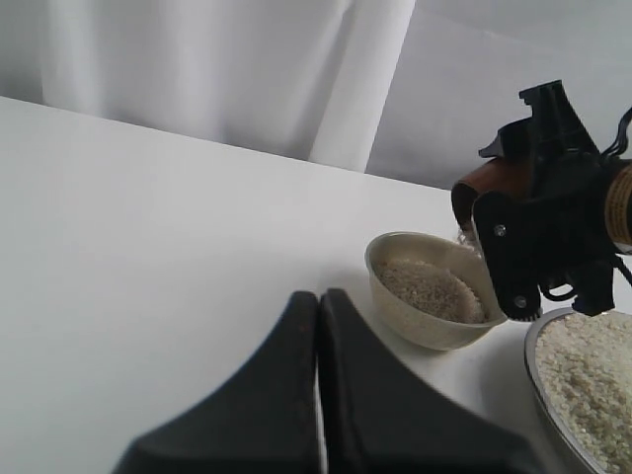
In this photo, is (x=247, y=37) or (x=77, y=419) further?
(x=247, y=37)

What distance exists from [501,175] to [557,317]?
168mm

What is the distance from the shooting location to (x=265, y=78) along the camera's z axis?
2.178 feet

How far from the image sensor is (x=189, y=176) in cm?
58.1

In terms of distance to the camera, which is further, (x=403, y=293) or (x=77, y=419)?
(x=403, y=293)

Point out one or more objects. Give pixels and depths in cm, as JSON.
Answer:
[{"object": "steel plate", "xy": [542, 379], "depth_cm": 34.4}, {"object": "white bowl", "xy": [420, 327], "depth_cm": 36.9}, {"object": "reddish-brown wooden cup", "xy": [481, 184], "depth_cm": 32.5}]

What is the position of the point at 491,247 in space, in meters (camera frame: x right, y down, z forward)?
(0.099, 0.018, 0.274)

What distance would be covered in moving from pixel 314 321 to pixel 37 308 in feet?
1.083

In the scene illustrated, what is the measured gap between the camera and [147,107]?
2.248ft

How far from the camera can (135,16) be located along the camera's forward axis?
619 mm

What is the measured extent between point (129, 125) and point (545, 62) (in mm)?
564

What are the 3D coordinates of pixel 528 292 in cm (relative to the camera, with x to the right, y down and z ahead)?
(12.1, 4.4, 27.5)

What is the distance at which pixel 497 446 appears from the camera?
0.181 feet

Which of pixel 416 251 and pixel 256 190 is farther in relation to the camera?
pixel 256 190

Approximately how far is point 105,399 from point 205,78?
0.470 meters

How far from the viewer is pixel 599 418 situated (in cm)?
33.9

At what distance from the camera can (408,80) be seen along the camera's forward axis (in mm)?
662

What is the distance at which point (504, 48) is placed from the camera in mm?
641
